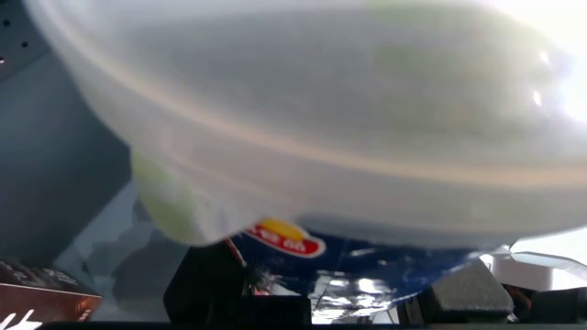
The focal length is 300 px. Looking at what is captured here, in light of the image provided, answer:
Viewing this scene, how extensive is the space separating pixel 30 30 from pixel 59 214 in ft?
0.604

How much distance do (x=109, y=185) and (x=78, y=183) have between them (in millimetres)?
24

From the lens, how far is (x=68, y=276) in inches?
8.31

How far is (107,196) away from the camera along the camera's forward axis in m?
0.250

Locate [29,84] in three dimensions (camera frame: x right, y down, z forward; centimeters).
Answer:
(-24.6, -7.7, 28.3)

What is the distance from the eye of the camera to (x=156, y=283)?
228mm

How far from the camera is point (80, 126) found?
0.273 m

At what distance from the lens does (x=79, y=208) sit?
24.2cm

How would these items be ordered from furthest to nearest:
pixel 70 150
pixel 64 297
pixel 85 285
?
pixel 70 150, pixel 85 285, pixel 64 297

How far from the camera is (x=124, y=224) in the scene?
0.243 meters

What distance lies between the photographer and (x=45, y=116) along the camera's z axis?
0.891 ft

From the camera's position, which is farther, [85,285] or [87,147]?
[87,147]

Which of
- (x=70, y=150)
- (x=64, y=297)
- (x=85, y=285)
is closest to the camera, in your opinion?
(x=64, y=297)

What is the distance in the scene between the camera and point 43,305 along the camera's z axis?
16.0 cm

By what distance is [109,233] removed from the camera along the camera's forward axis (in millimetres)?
238

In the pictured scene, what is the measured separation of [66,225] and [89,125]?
0.093 meters

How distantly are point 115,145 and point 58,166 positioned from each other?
0.046 m

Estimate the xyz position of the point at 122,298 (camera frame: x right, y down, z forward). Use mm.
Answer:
(-124, 96, 220)

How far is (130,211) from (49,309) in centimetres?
9.2

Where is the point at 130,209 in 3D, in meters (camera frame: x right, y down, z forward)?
(-0.133, 0.034, 0.248)

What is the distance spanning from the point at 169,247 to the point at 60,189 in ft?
0.336

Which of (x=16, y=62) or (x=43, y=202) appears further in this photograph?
(x=16, y=62)

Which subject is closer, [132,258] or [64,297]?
[64,297]
